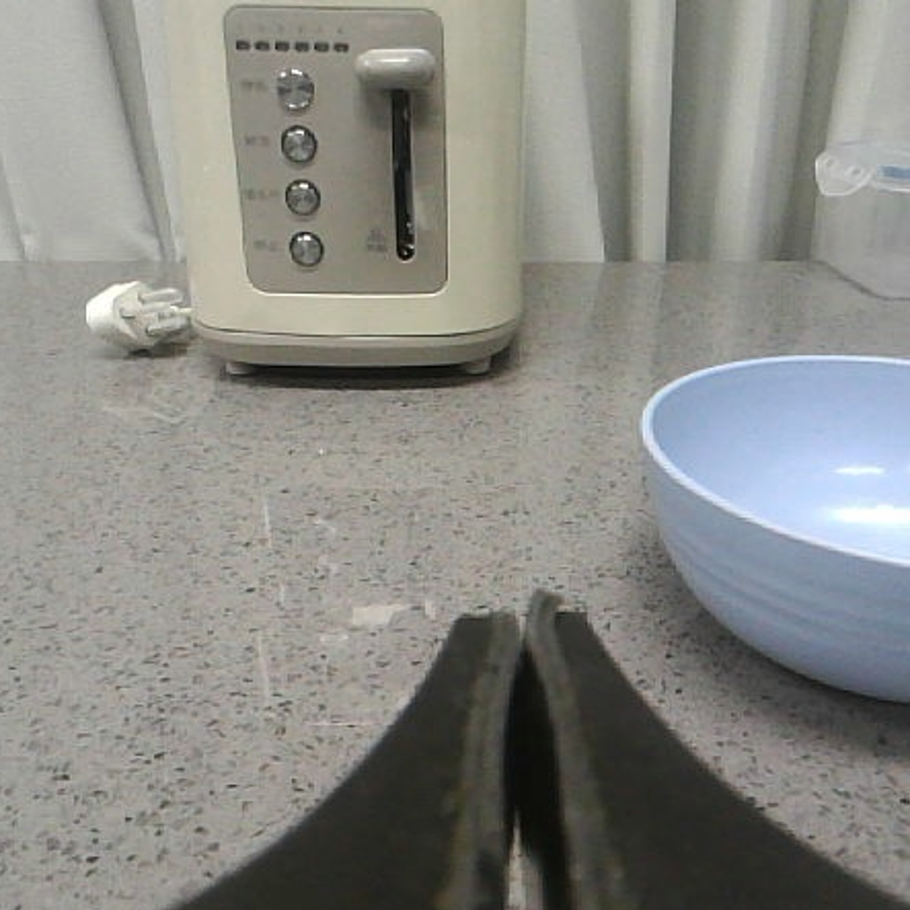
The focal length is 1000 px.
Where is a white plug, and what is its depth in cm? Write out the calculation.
Pixel: (134, 317)
Opposite edges: (138, 282), (138, 350)
Apparent size = 350 - 282 = 68 px
Real size ≈ 3.3 cm
Distance = focal length × real size / apparent size = 1000 × 3.3 / 68 = 48.5 cm
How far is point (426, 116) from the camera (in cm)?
39.6
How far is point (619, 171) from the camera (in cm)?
67.8
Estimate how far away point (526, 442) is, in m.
0.395
